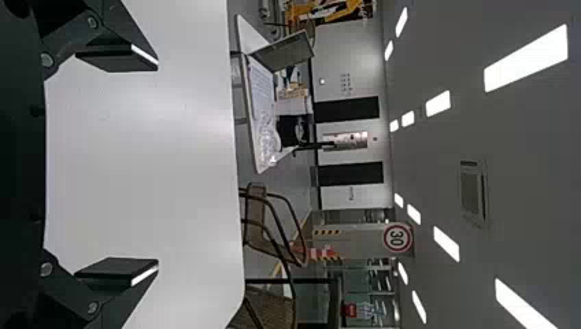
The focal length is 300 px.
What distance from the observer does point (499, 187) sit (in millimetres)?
3240

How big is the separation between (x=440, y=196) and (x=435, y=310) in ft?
8.020

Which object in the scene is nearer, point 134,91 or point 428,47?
point 134,91

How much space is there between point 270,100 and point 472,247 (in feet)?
12.833

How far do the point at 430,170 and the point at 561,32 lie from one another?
375.1 cm

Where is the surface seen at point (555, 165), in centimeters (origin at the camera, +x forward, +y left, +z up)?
(237.2, -209.3, -1.7)

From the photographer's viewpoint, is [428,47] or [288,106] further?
[428,47]

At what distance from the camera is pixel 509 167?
302.0 cm

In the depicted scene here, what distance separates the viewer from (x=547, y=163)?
2465 millimetres

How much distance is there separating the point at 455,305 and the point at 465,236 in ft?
4.284

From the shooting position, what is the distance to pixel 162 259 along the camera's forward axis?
1.245 ft

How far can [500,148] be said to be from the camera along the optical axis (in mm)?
3158

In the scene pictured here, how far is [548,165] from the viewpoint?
2442mm

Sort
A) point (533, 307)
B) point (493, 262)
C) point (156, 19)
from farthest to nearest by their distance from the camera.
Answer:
point (493, 262), point (533, 307), point (156, 19)

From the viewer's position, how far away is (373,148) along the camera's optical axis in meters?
9.528

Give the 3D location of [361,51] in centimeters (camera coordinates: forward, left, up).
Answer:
(915.1, -203.0, 344.6)

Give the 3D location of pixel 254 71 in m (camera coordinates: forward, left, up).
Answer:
(1.174, 0.162, 0.360)

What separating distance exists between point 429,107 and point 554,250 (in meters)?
3.577

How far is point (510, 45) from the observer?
291.4cm

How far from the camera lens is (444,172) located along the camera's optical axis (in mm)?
4975

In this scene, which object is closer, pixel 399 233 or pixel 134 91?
pixel 134 91

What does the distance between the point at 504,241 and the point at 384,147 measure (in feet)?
21.259

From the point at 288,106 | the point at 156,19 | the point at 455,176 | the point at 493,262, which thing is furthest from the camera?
the point at 455,176
